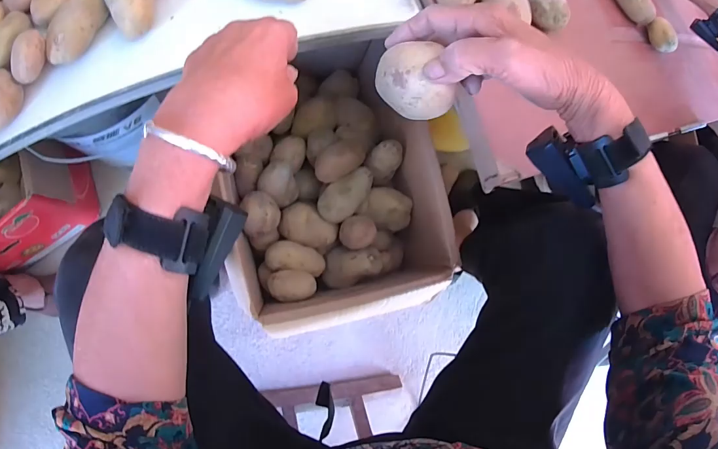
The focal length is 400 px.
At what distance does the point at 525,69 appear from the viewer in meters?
0.22

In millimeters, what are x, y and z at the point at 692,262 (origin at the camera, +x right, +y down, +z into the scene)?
(246, 27, 220)

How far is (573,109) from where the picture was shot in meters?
0.24

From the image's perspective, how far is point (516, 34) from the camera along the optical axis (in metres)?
0.22

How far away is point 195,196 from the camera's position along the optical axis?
20.2 centimetres

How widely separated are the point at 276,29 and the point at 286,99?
0.05 m

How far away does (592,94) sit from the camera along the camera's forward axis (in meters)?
0.22

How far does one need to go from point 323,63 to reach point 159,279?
1.923ft

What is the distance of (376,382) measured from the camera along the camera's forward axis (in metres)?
0.70

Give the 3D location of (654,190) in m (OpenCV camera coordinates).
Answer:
(0.204, -0.025, 0.222)

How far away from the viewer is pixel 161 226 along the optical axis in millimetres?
189

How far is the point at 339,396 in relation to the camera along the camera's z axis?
0.69 metres

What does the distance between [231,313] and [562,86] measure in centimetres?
64.3

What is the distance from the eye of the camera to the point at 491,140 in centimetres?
36.2

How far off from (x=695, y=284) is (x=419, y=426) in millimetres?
324

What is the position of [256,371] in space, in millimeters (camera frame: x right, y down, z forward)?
(-191, 268, 689)

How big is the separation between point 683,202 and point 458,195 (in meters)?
0.41

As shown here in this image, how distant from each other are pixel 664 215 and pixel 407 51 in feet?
0.71
